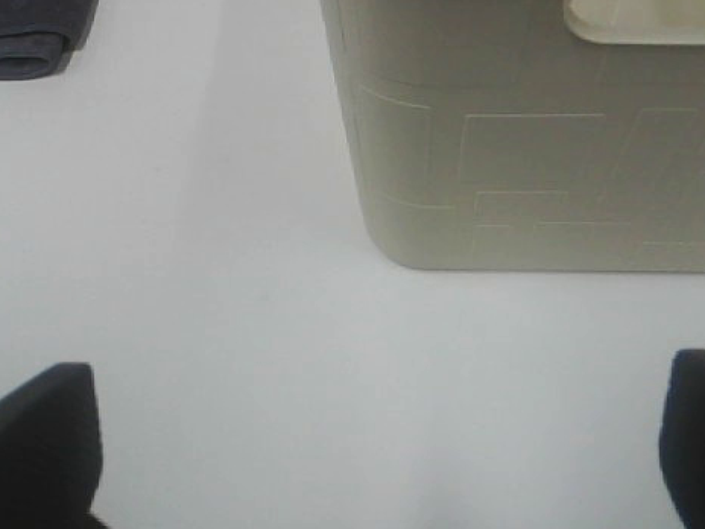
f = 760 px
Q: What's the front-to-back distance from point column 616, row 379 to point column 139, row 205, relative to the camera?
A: 57mm
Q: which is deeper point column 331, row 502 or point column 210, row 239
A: point column 210, row 239
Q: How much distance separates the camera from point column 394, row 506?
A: 338mm
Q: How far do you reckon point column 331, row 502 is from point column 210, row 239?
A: 149mm
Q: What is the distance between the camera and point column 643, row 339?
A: 369mm
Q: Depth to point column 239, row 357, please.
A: 373mm
